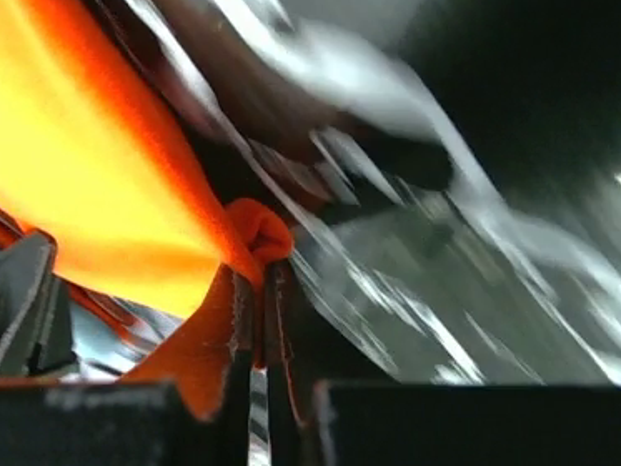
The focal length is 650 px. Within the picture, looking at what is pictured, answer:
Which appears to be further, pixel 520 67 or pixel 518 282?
pixel 518 282

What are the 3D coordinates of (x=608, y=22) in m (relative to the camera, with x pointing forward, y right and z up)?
(0.061, 0.028, 0.020)

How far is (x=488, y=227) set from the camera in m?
0.102

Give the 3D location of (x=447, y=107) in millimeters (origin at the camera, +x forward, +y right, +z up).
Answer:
(84, 17, 16)

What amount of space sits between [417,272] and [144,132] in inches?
2.38

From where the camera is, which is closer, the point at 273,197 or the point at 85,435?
the point at 85,435

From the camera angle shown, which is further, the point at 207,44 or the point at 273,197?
the point at 273,197

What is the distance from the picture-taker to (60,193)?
7.43 inches

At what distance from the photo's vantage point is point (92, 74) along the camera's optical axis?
0.394 ft

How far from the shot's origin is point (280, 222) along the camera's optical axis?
5.66 inches

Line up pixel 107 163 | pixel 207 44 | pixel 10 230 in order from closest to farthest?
pixel 207 44 → pixel 107 163 → pixel 10 230

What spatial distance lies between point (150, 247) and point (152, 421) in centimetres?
15.0

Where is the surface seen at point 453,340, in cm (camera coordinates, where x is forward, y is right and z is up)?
(14.7, 3.1, -2.3)

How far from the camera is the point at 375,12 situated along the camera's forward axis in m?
0.077

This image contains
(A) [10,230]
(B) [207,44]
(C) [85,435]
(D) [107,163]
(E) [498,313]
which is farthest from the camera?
(A) [10,230]

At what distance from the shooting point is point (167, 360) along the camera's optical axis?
0.284 feet

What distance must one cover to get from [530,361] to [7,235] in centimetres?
44.5

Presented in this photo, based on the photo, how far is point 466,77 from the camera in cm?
7.8

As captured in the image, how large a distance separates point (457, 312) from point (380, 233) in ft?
0.080

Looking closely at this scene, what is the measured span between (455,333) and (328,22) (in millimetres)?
83

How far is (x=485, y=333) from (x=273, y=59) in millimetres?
72

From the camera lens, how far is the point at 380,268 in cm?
13.8

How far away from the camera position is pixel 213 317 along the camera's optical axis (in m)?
0.105
